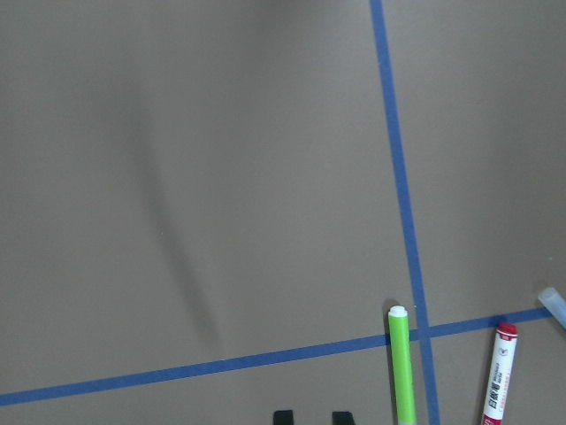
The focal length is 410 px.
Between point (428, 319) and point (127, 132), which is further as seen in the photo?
point (428, 319)

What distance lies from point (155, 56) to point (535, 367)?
0.420m

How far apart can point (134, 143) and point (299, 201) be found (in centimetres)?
14.2

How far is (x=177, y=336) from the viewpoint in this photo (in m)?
0.346

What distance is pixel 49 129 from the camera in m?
0.330

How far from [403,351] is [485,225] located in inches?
5.05

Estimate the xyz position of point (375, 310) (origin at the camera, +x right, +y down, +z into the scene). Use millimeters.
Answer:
(79, 82, 352)

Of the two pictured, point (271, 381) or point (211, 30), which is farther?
point (271, 381)

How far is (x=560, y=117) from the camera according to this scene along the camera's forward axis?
347 mm

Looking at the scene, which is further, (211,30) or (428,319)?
(428,319)

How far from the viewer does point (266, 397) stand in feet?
1.160

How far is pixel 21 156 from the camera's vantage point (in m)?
0.330

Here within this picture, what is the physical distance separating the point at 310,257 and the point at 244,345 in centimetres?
9.4

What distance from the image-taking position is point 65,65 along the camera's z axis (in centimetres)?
32.7

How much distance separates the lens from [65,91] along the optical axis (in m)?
0.328

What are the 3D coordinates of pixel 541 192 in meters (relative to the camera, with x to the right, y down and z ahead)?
(0.222, -0.019, 0.351)

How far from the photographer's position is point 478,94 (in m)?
0.342

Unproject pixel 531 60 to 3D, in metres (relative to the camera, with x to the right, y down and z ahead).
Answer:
(0.208, -0.129, 0.342)

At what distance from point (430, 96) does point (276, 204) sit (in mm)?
156

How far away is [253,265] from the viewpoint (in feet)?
1.132

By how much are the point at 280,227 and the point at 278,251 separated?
0.020m
